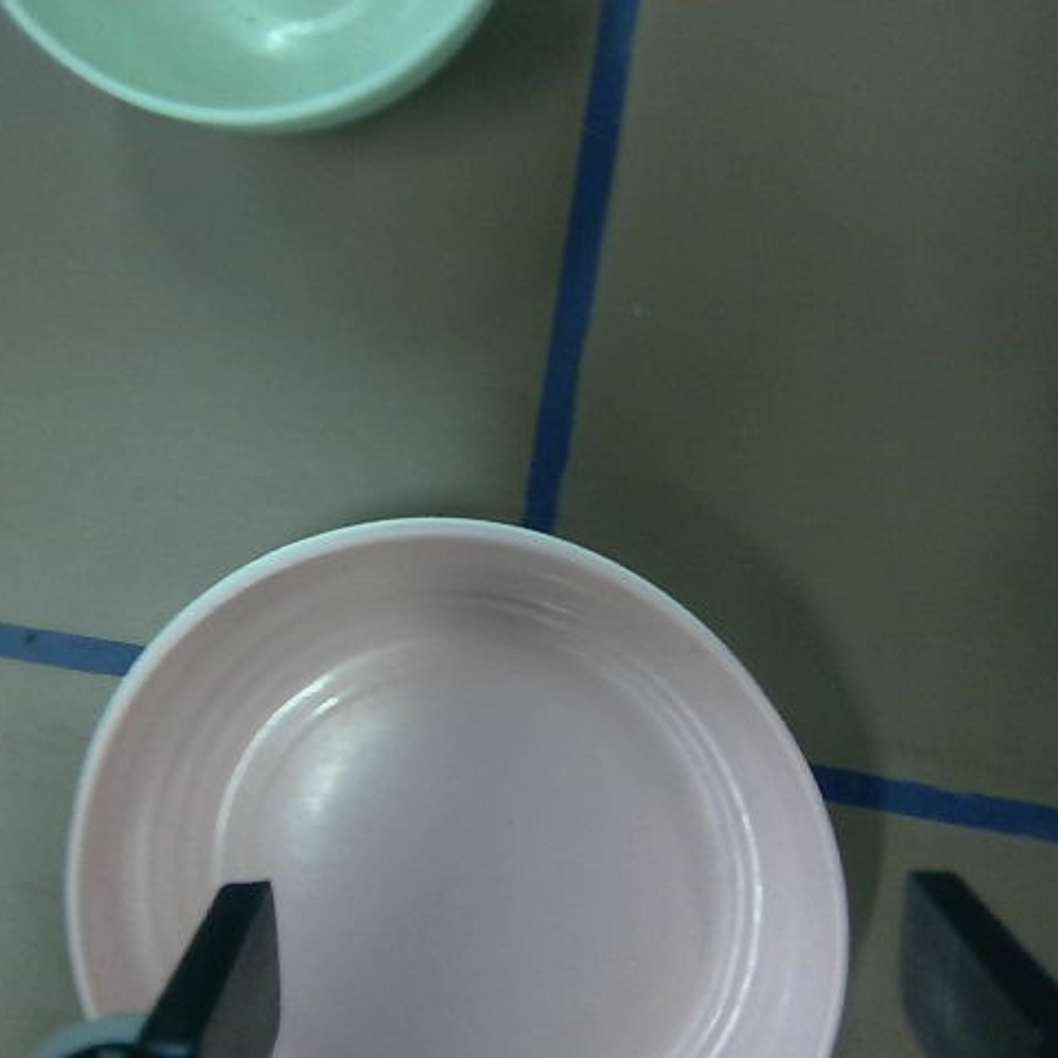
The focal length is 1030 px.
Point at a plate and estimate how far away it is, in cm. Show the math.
Position in the image: (532, 821)
Edge pixels: (80, 787), (814, 787)
Apparent size = 814 − 80 = 734 px
Actual size ≈ 19.1 cm
Depth = focal length × actual size / apparent size = 1030 × 19.1 / 734 = 26.8 cm
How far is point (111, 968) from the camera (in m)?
0.287
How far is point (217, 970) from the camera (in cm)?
11.3
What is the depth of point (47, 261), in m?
0.284
